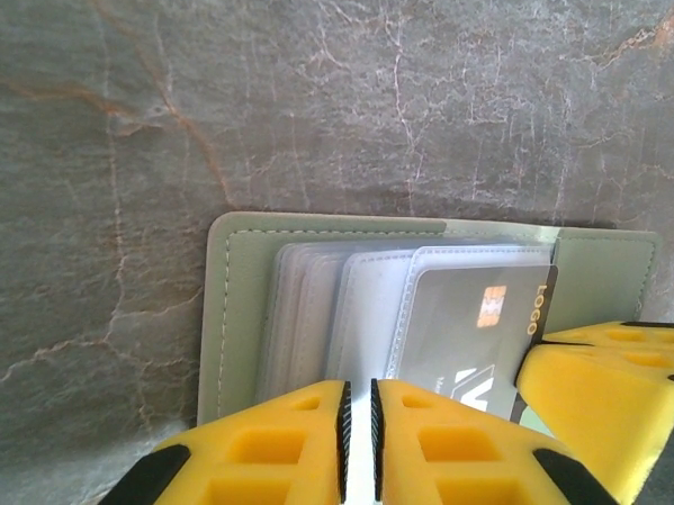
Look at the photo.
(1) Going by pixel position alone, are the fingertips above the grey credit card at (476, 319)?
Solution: no
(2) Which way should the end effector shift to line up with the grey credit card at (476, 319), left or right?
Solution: right
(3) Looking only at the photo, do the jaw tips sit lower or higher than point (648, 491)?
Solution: higher
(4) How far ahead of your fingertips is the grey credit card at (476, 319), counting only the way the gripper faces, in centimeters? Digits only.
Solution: 2.5
